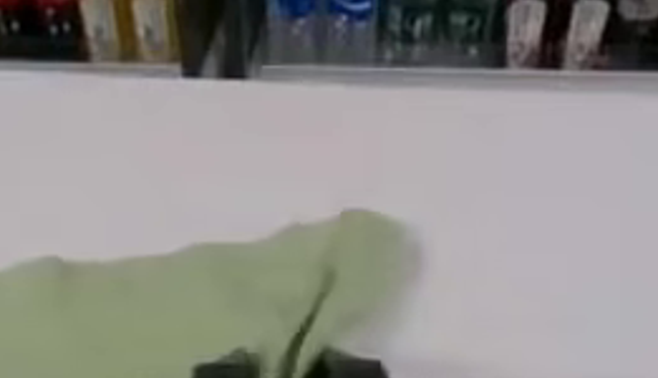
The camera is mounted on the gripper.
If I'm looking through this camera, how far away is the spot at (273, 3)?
1.049 metres.
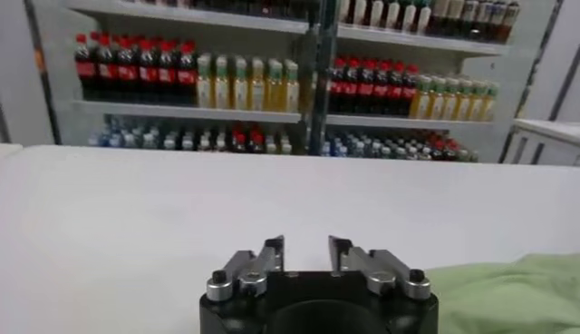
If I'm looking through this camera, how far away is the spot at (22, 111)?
1.590 metres.
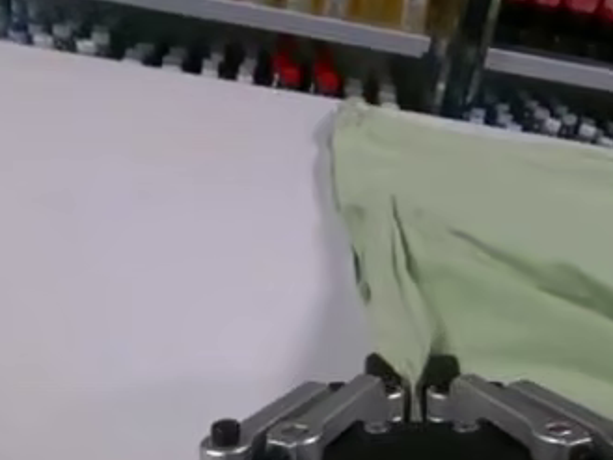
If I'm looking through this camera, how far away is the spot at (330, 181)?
0.377 metres.
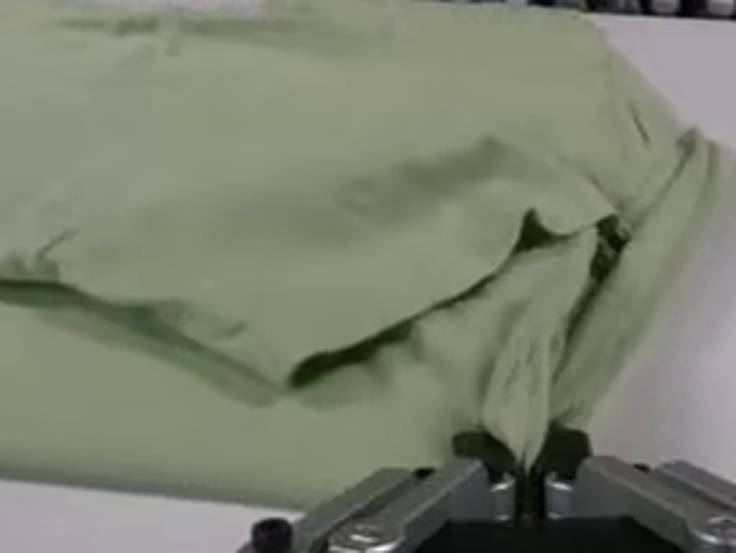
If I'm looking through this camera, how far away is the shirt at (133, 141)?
0.372 metres.
